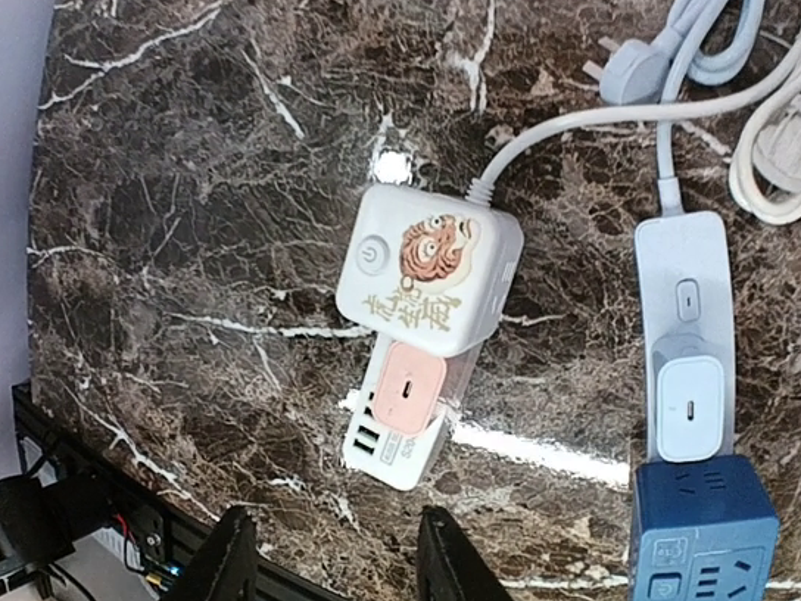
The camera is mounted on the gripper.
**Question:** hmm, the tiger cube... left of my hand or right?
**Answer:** right

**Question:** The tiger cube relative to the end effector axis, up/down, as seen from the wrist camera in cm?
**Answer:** 1.3 centimetres up

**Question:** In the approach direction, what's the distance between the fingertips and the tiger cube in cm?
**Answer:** around 10.2 centimetres

